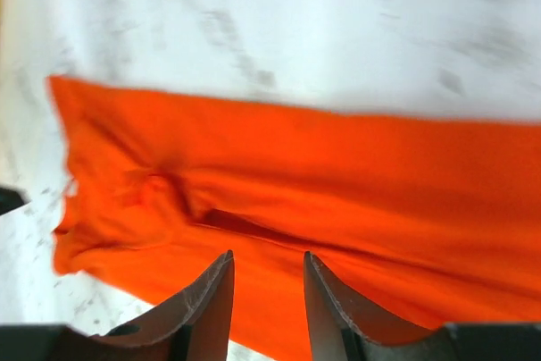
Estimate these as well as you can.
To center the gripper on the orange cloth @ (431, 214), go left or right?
right
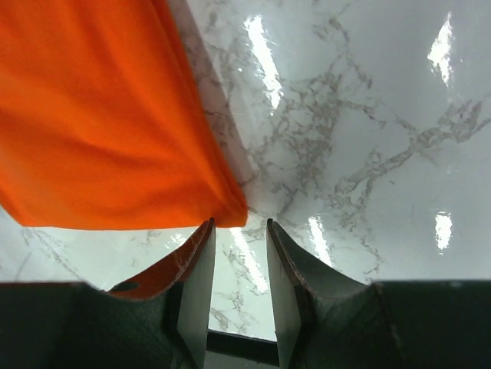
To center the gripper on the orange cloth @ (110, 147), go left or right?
left
